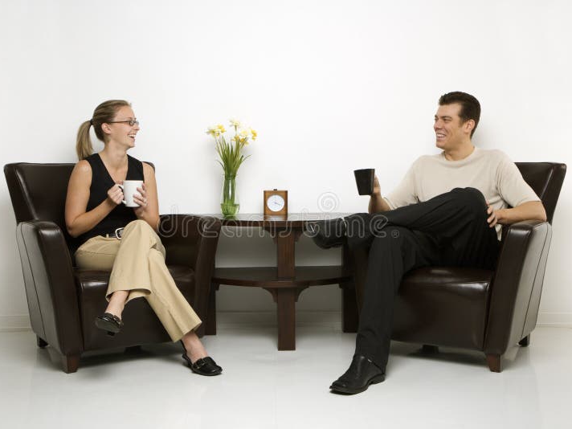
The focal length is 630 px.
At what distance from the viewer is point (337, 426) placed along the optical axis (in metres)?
2.04

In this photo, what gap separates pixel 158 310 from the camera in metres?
2.62

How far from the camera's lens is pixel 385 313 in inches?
99.1

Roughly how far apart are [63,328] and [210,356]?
702mm

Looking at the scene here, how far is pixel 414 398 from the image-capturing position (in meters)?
2.31

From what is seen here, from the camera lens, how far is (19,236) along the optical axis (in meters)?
2.80

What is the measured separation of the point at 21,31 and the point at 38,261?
157cm

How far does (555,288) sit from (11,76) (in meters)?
3.28

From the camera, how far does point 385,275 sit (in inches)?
101

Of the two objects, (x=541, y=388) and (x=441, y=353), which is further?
(x=441, y=353)

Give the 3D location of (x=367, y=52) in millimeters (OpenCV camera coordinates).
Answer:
(461, -916, 3594)

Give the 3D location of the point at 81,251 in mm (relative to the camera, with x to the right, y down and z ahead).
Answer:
(-898, 164, 2774)

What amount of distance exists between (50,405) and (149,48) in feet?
6.71

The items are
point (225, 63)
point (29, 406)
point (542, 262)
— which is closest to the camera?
point (29, 406)

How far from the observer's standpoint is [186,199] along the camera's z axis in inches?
142

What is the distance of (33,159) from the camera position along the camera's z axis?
11.6 ft

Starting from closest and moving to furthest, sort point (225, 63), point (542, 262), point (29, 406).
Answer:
point (29, 406) → point (542, 262) → point (225, 63)

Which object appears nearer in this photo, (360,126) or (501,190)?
(501,190)

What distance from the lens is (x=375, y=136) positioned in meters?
3.62

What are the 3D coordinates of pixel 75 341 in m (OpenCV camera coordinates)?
(-0.86, 0.52, 2.57)

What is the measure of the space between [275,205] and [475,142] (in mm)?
1216

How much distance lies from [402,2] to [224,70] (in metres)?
1.07
